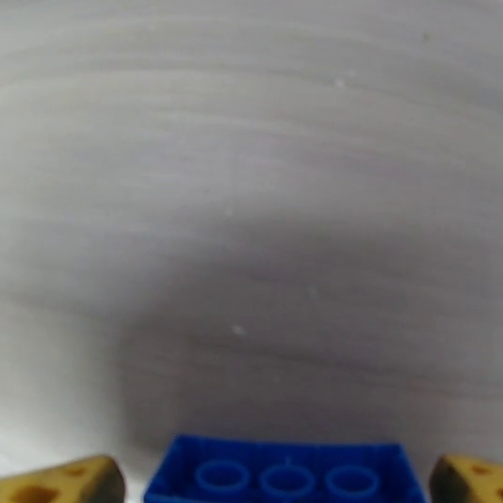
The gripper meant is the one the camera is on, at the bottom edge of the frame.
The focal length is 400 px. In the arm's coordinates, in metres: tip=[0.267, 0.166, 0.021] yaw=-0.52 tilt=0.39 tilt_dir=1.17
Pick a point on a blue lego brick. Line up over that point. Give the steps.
Blue lego brick: pixel (285, 502)
Spot straight below the gripper: (290, 482)
Gap right in the picture ~ 0.000 m
Gap up in the picture ~ 0.004 m
Picture right, in the arm's axes = (cos(yaw), sin(yaw)) = (cos(-0.52), sin(-0.52)) = (0.868, -0.497)
Picture up, in the arm's axes = (-sin(yaw), cos(yaw)) = (0.497, 0.868)
Move = gap right * picture right + gap up * picture up = 0.000 * (0.868, -0.497) + 0.004 * (0.497, 0.868) = (0.002, 0.003) m
Target = tip + move = (0.267, 0.166) + (0.002, 0.003) = (0.269, 0.169) m
Distance to move = sqrt(0.002**2 + 0.003**2) = 0.004 m
Already lined up (within 0.02 m)? 0.004 < 0.02, so yes
